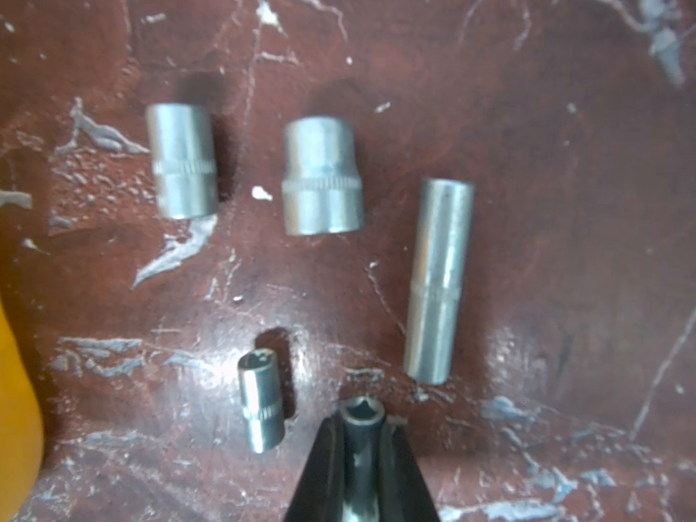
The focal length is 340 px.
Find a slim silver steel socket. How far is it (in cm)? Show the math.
Pixel: (437, 265)
Opposite edges: (425, 383), (449, 180)
Size in pixels = √((449 - 425)² + (383 - 180)²) = 204 px
True size ≈ 4.6 cm
Depth = focal length · true size / size in pixels = 340 · 4.6 / 204 = 7.7 cm
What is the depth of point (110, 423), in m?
0.111
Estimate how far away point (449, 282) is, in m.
0.078
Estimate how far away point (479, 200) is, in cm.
8.4
